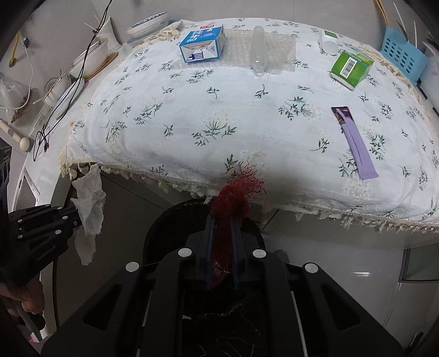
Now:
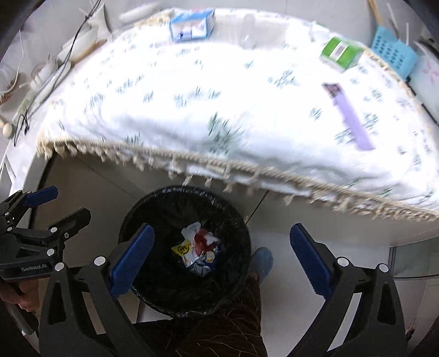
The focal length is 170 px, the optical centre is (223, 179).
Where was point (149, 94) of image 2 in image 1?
[169, 129]
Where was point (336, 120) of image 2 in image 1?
[343, 149]
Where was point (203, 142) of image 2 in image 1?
[221, 177]
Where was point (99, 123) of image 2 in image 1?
[124, 154]
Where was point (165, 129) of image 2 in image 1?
[187, 165]
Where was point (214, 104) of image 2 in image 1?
[230, 142]
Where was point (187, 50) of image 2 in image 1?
[200, 74]
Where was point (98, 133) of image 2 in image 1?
[123, 161]
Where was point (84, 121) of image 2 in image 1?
[108, 150]
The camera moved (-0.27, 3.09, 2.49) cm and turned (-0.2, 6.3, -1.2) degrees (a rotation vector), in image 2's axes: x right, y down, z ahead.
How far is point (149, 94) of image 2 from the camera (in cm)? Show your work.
In image 1: (169, 129)
Lens distortion: too large to triangulate
Depth by eye ~ 16.4 cm
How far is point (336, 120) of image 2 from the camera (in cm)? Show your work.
In image 1: (343, 149)
Lens distortion: too large to triangulate
Depth by eye ~ 14.1 cm
